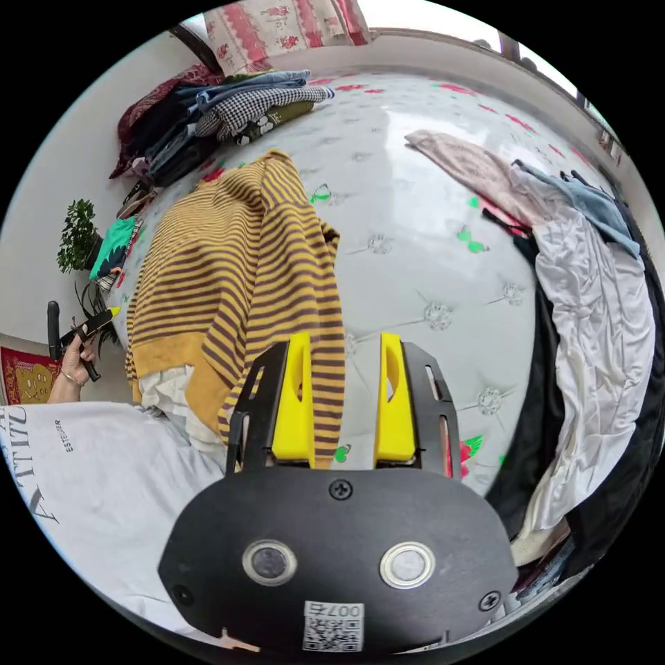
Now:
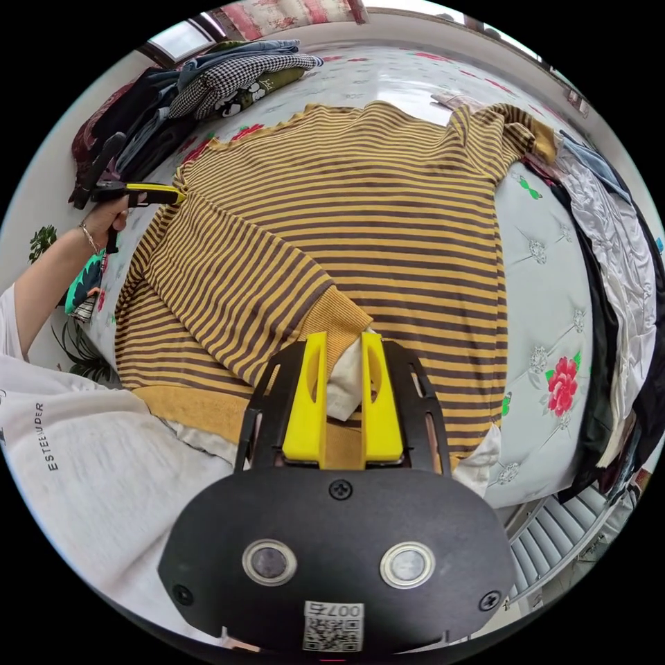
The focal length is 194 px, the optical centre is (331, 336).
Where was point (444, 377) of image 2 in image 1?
hidden
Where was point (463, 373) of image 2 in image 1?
hidden
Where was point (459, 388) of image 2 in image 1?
hidden
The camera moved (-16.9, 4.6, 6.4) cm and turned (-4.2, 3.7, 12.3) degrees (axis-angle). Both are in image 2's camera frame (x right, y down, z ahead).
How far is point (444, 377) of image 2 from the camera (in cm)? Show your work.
Match in image 1: hidden, so can't triangulate
Estimated depth ≈ 16.5 cm
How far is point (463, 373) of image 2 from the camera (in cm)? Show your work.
Match in image 1: hidden, so can't triangulate
Estimated depth ≈ 16.3 cm
